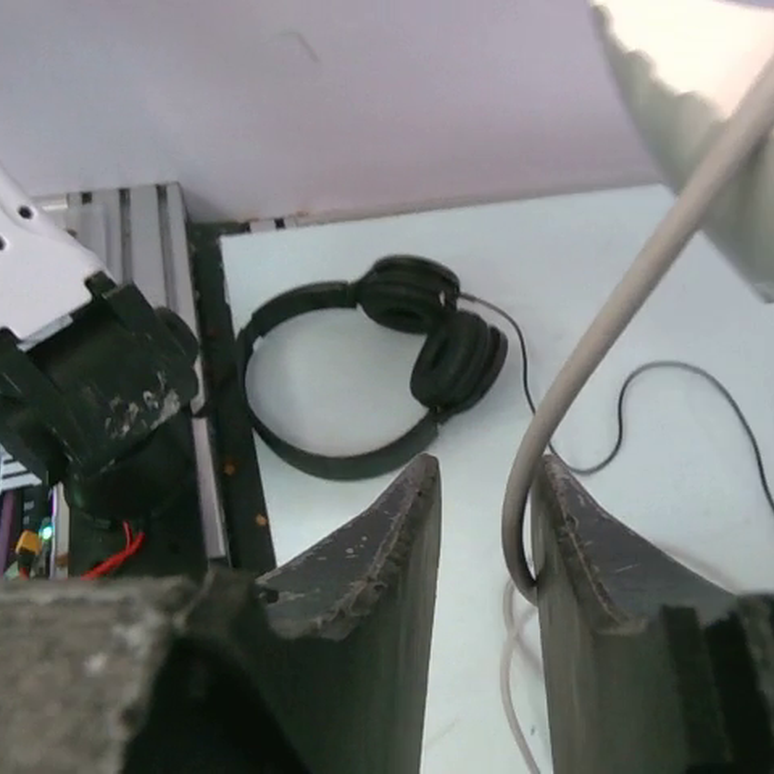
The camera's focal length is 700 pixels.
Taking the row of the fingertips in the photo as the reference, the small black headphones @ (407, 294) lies above it.
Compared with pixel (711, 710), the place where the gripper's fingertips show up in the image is higher.
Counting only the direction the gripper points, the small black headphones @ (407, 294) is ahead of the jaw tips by 0.265 m.
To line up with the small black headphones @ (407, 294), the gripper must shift left.
